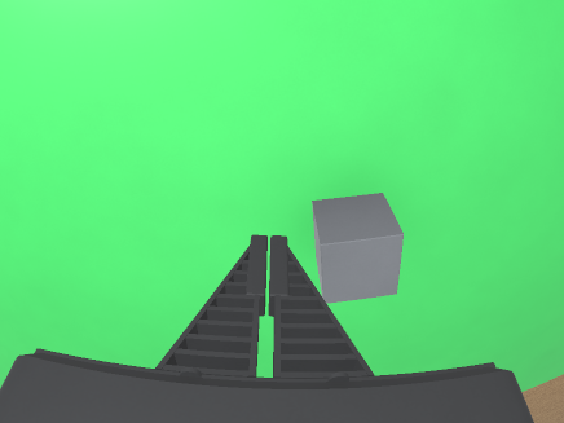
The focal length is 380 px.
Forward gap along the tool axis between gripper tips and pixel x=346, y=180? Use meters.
about 0.031 meters
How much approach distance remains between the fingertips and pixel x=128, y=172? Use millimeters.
about 29 millimeters
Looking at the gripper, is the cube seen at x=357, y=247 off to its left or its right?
right
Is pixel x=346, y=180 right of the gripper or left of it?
right
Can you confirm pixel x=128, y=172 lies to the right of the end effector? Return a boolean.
false
